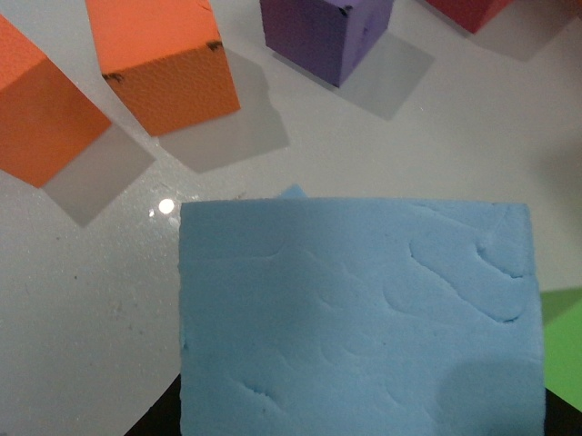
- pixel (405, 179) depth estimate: 8.6 inches
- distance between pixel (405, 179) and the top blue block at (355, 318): 6.9 inches
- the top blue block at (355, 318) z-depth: 2.3 inches
